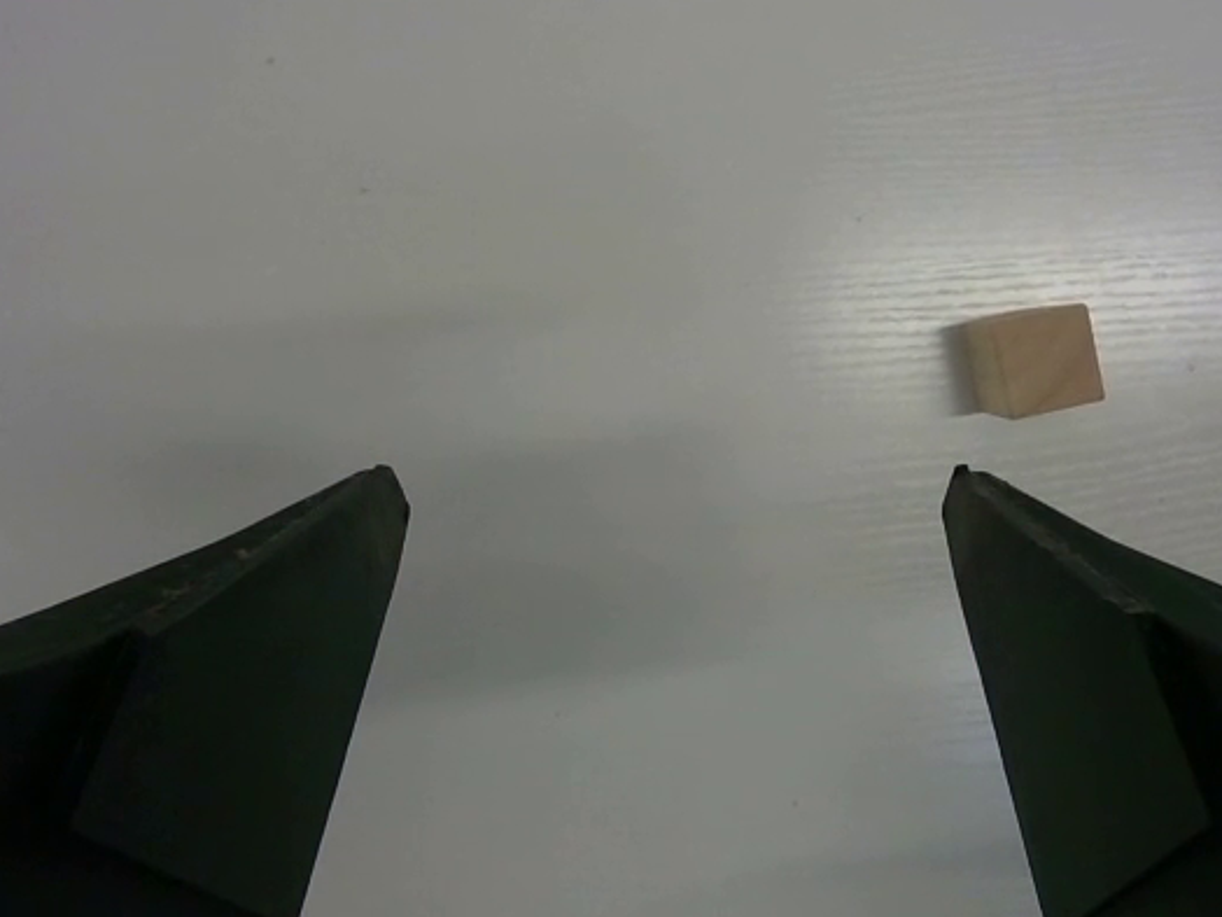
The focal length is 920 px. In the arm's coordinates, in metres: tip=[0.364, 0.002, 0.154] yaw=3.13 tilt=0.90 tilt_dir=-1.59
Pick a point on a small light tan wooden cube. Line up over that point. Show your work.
Small light tan wooden cube: pixel (1036, 365)
Going straight down, the gripper lands at: (685, 445)
Gap right in the image ≈ 0.104 m
Gap up in the image ≈ 0.024 m
Image right, in the arm's axes = (cos(yaw), sin(yaw)) = (cos(3.13), sin(3.13)) = (-1.000, 0.012)
Image up, in the arm's axes = (-sin(yaw), cos(yaw)) = (-0.012, -1.000)
Move = gap right × image right + gap up × image up = 0.104 × (-1.000, 0.012) + 0.024 × (-0.012, -1.000) = (-0.104, -0.023) m
Target = tip + move = (0.364, 0.002) + (-0.104, -0.023) = (0.260, -0.021) m
Length of the move = √((-0.104)² + (-0.023)²) = 0.107 m
Lined up before the move (within 0.02 m)? 0.107 ≥ 0.02, so no
